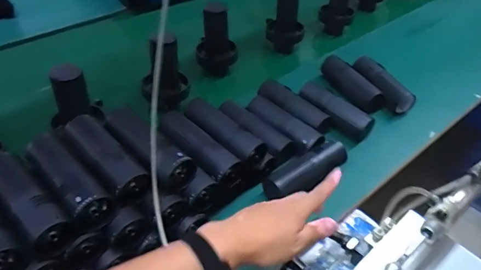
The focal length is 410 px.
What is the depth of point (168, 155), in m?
0.570
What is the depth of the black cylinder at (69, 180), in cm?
55.5
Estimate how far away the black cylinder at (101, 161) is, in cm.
58.4
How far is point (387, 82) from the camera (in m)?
0.913
